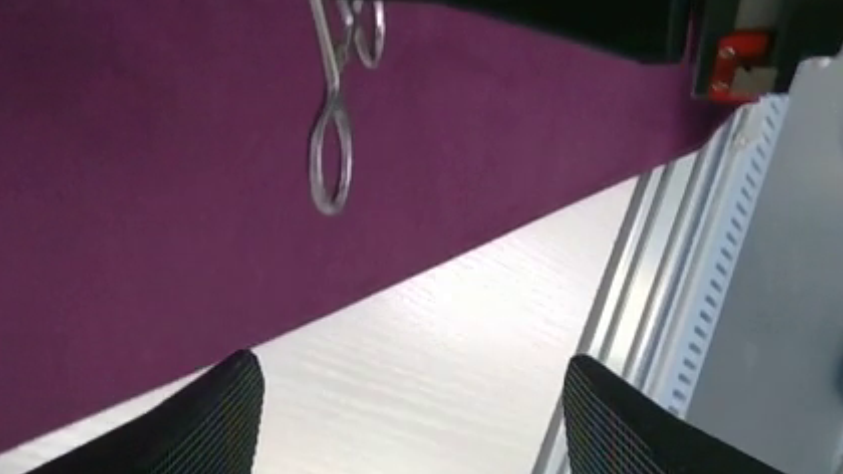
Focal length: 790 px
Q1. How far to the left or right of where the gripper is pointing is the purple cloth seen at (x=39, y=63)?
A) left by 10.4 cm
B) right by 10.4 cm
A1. A

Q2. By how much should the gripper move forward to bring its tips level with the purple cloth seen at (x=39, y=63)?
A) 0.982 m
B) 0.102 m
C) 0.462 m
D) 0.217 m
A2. B

